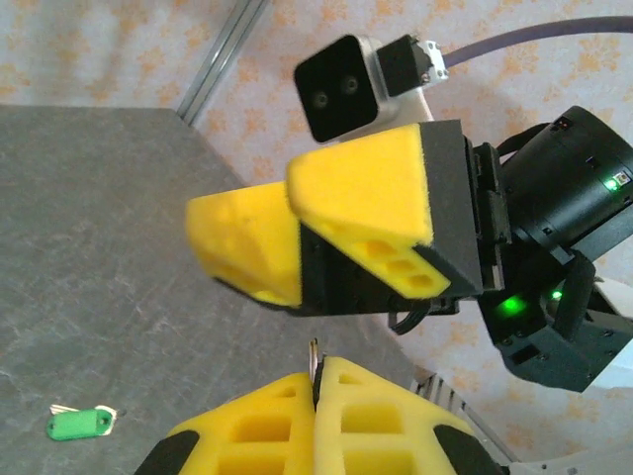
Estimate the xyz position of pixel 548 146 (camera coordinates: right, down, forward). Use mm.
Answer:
(122, -47, 199)

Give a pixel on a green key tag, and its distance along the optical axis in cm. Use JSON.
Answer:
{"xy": [80, 423], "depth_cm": 33.0}

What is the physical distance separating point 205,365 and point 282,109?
50.0 cm

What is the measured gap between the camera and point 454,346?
71.1 cm

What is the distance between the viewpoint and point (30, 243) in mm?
412

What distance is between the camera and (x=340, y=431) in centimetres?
6.3

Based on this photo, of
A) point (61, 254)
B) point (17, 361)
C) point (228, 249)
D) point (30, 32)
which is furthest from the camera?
point (30, 32)

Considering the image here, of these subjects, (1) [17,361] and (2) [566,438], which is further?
(2) [566,438]

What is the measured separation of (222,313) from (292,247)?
376mm

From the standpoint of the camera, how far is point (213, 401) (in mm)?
424

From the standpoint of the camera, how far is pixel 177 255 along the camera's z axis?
1.752 feet

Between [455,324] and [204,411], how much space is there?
0.47m

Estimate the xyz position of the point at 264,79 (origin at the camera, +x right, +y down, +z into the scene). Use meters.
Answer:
(-0.091, -0.306, 0.747)

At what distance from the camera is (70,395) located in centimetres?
34.3

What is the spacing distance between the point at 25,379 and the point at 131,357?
0.09m

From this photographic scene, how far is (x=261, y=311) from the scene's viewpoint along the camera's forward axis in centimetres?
56.6

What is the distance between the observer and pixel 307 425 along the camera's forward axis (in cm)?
6.6

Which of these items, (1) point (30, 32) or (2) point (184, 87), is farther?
(2) point (184, 87)
